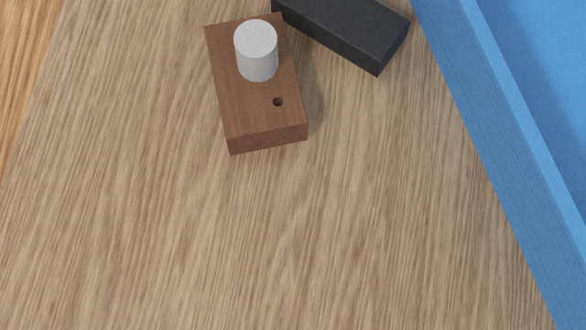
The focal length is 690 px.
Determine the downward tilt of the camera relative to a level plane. around 71°
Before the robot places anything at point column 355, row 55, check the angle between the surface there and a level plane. around 90°
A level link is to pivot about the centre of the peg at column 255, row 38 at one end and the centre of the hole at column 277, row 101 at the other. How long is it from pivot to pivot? around 2 cm
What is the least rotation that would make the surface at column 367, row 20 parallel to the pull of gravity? around 90°
